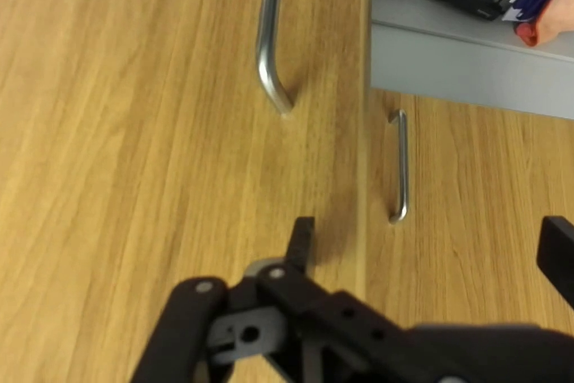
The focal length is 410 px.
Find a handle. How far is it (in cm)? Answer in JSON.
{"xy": [396, 116], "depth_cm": 39.9}
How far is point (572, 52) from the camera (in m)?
1.005
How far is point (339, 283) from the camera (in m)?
0.147
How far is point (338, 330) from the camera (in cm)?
8.6
